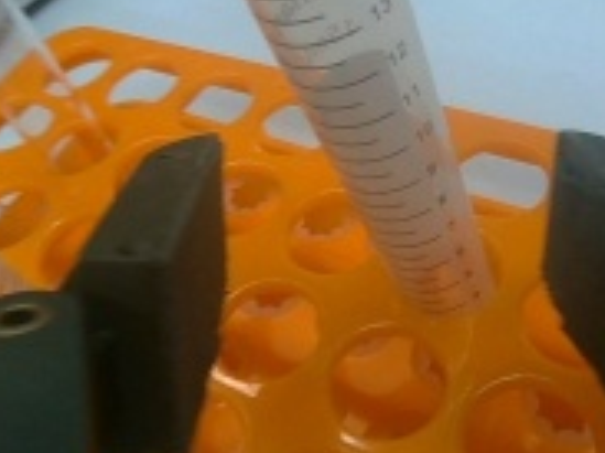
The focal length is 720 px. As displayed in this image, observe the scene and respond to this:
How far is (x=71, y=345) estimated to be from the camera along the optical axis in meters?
0.065

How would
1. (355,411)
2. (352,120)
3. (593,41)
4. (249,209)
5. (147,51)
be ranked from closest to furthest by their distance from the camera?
(352,120)
(355,411)
(249,209)
(147,51)
(593,41)

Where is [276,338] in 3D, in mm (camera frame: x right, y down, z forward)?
(-4, 19, 121)

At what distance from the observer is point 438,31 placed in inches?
9.61

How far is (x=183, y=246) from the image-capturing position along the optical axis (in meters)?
0.076

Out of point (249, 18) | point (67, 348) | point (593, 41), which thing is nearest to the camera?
point (67, 348)

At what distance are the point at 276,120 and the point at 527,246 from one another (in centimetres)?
6.5

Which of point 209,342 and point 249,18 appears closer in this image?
point 209,342

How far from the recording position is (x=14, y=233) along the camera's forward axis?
15.1 cm

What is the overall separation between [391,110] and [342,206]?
0.176ft

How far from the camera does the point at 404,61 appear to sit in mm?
81

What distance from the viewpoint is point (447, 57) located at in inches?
9.19

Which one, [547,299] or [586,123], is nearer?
[547,299]

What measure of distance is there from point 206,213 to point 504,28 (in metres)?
0.183

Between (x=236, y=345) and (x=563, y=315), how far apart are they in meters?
0.055

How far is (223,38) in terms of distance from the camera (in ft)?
0.880

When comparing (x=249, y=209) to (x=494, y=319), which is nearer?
(x=494, y=319)

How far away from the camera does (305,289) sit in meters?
0.125

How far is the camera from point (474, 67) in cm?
22.8

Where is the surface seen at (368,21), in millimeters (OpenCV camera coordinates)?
(7, -21, 74)

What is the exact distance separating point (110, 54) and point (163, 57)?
0.016m

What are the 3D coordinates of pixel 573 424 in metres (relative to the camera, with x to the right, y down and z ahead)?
(0.039, 0.028, 0.102)

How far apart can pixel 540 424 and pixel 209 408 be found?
0.050 meters
